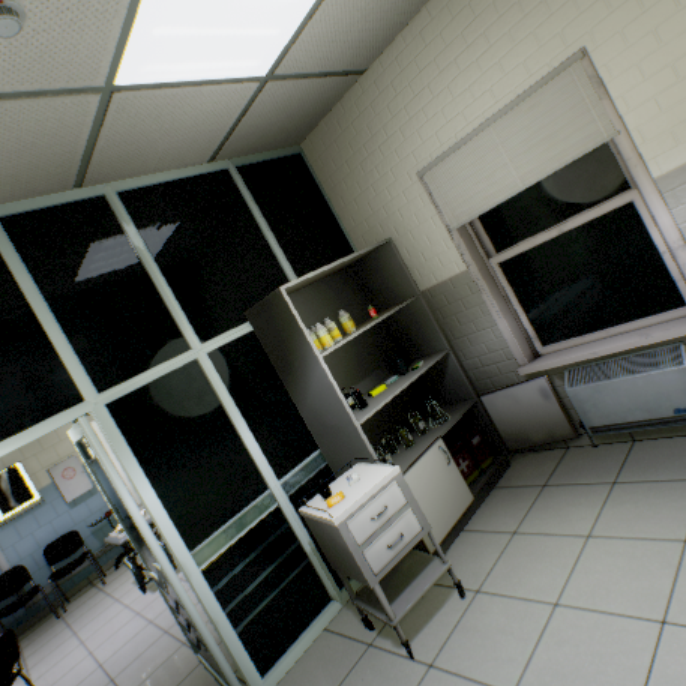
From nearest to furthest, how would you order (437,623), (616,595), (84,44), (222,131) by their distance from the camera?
(84,44) → (616,595) → (437,623) → (222,131)

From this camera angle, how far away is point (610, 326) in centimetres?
328

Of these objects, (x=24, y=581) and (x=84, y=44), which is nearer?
(x=84, y=44)

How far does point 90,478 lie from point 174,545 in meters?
5.85

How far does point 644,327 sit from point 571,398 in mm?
686

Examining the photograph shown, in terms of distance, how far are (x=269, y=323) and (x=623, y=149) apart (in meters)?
2.43

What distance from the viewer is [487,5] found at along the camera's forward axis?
111 inches

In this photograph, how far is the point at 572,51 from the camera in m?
2.62

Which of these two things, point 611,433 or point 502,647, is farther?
point 611,433

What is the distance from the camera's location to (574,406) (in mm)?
3443

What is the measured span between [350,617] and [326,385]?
1.54 meters

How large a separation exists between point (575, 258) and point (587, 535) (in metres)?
1.75

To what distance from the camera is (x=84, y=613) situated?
6.32 metres

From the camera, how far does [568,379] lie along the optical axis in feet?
11.3

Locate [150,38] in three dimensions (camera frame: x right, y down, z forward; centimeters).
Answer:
(-86, -137, 211)

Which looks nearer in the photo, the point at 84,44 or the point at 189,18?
the point at 84,44

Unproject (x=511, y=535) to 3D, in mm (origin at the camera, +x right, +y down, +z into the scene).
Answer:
(1094, 1232, 3150)

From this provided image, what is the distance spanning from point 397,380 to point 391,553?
1406 mm

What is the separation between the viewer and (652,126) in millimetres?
2529

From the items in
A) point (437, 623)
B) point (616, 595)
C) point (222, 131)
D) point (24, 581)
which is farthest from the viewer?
point (24, 581)

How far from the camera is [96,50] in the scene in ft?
6.64

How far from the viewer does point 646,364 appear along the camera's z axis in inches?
119

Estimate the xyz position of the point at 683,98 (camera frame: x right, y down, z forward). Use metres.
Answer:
(1.78, -1.28, 2.39)
